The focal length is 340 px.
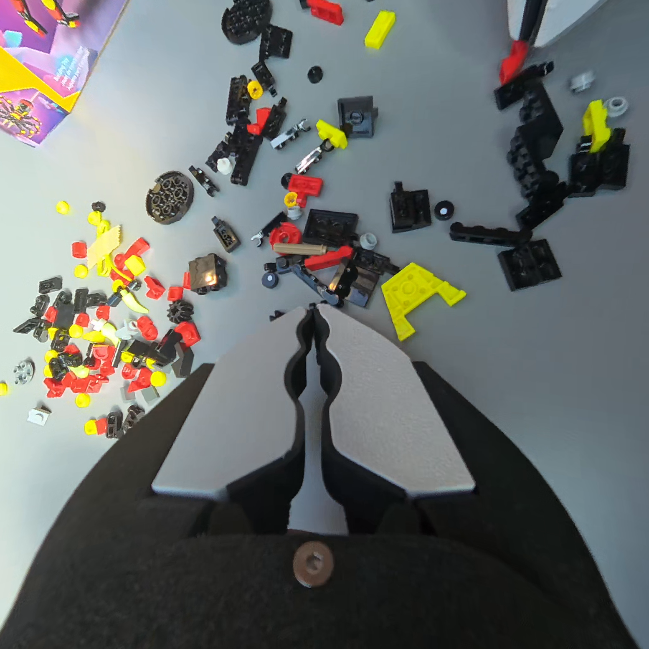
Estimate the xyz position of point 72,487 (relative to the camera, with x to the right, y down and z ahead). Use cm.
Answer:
(-14.5, 9.4, 18.8)

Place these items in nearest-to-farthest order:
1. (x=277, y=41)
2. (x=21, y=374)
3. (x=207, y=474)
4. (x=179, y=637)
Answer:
1. (x=179, y=637)
2. (x=207, y=474)
3. (x=277, y=41)
4. (x=21, y=374)

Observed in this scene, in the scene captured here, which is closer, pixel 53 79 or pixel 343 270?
pixel 343 270

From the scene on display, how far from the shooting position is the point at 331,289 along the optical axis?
146 millimetres

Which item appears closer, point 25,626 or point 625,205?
point 25,626

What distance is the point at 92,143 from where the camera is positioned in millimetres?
232

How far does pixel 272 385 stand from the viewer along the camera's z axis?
3.37 inches

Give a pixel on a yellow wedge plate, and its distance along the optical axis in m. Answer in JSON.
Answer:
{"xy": [415, 291], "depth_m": 0.140}

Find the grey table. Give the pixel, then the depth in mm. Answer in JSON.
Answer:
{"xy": [566, 409], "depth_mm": 121}

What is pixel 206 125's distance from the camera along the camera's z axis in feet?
0.658

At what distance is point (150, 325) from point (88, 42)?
0.699ft

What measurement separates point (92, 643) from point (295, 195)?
0.165m

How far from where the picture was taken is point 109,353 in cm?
19.1

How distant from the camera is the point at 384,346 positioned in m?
0.102

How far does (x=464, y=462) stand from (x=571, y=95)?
155mm

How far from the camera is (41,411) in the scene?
0.653 feet

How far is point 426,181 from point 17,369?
0.269 metres

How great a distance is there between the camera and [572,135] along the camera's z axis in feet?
0.446

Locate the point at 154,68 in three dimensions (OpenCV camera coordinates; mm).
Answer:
(-113, -169, 224)
